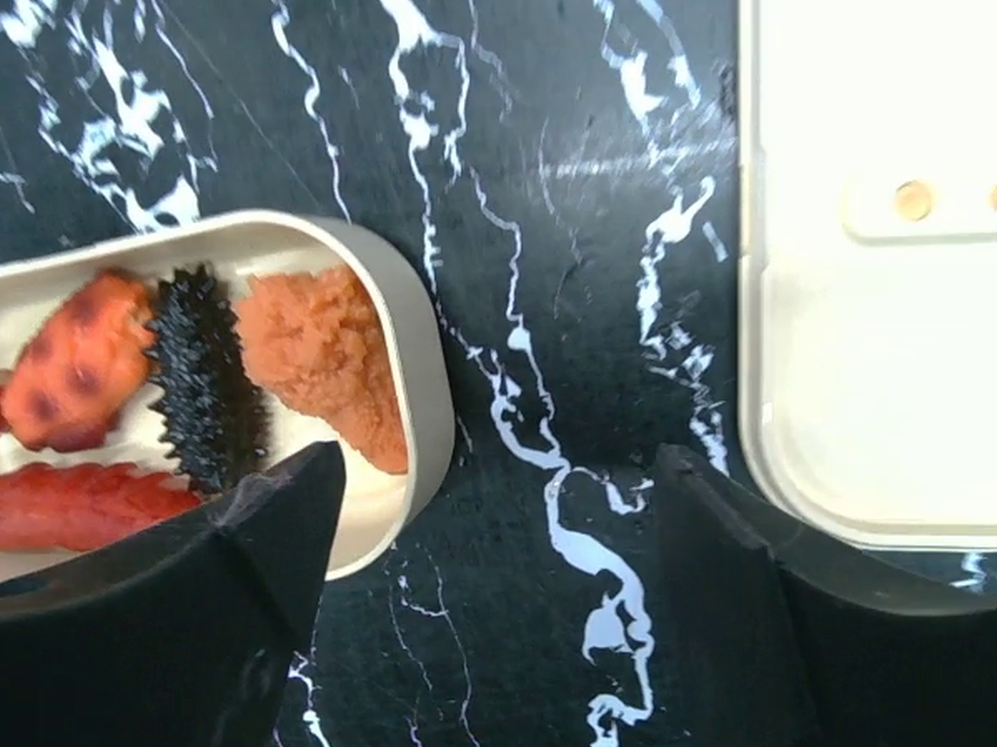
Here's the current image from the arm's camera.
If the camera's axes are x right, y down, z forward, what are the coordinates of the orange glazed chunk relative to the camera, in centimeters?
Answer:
(-14.3, -0.2, 22.8)
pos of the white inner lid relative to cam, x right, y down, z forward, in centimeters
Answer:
(10.8, -3.1, 18.2)
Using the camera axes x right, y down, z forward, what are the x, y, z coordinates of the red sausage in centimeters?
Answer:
(-15.3, 4.2, 23.2)
